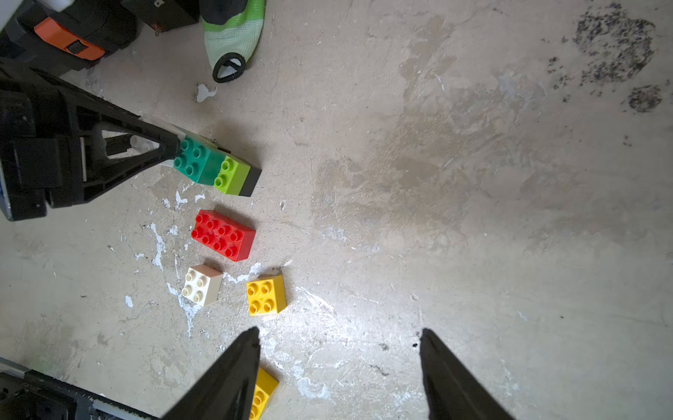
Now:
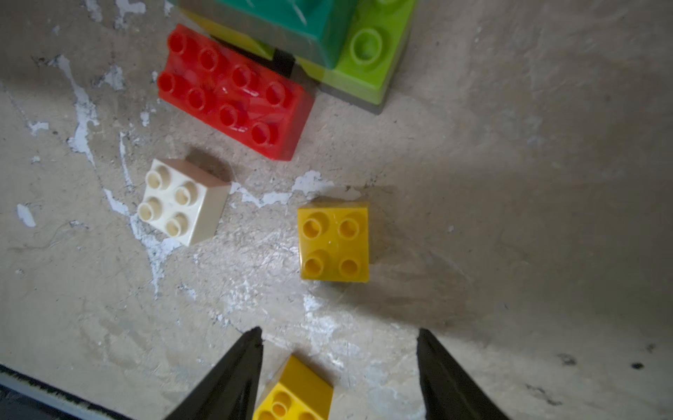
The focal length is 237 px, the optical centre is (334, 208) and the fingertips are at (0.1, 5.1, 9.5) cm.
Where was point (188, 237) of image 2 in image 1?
[202, 302]
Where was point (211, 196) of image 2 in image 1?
[212, 281]
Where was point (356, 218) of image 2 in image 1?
[267, 284]
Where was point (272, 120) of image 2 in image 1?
[234, 245]
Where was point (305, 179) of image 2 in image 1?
[254, 267]
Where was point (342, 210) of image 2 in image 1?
[262, 281]
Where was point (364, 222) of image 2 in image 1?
[271, 286]
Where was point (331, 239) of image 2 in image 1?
[259, 295]
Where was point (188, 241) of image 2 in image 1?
[203, 304]
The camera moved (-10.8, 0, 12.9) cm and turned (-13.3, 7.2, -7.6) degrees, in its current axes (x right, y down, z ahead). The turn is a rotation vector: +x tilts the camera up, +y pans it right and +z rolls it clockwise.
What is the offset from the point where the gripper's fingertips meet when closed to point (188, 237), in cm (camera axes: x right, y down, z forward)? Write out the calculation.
In image 1: (202, 302)
Lens distortion: small
With the camera's turn undone = (202, 302) rotated by (13.3, -7.2, 7.6) degrees = (161, 228)
Disparity in x = 161 - 188 = -27 px
Pixels from centre = 161 - 334 = -173 px
Depth = (focal length * move right - pixels from centre * move ahead) / disparity = (237 * (-10.8) - (-173) * 12.9) / (-27) = (-2559.6 - (-2231.7)) / (-27) = -327.9 / (-27) = 12.1 cm
Right of the camera = (x - centre x) * depth / focal length = (188 - 334) * 12.1 / 237 = -7.5 cm
Down from the camera = (y - centre y) * depth / focal length = (237 - 208) * 12.1 / 237 = 1.5 cm
From the fingertips = (right, down, depth) - fingertips = (-7.5, 1.5, 12.1) - (0.1, 5.1, 9.5) = (-7.6, -3.6, 2.6) cm
Would the fingertips close on that exact spot? no
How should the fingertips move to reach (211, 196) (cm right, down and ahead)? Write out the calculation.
In image 1: (212, 281)
Lens distortion: small
With the camera's turn undone = (212, 281) rotated by (13.3, -7.2, 7.6) degrees = (171, 208)
Disparity in x = 171 - 211 = -40 px
Pixels from centre = 171 - 334 = -163 px
Depth = (focal length * move right - pixels from centre * move ahead) / disparity = (237 * (-10.8) - (-163) * 12.9) / (-40) = (-2559.6 - (-2102.7)) / (-40) = -456.9 / (-40) = 11.4 cm
Right of the camera = (x - centre x) * depth / focal length = (211 - 334) * 11.4 / 237 = -5.9 cm
Down from the camera = (y - centre y) * depth / focal length = (196 - 208) * 11.4 / 237 = -0.6 cm
From the fingertips = (right, down, depth) - fingertips = (-5.9, -0.6, 11.4) - (0.1, 5.1, 9.5) = (-6.0, -5.7, 1.9) cm
Would the fingertips close on that exact spot? no
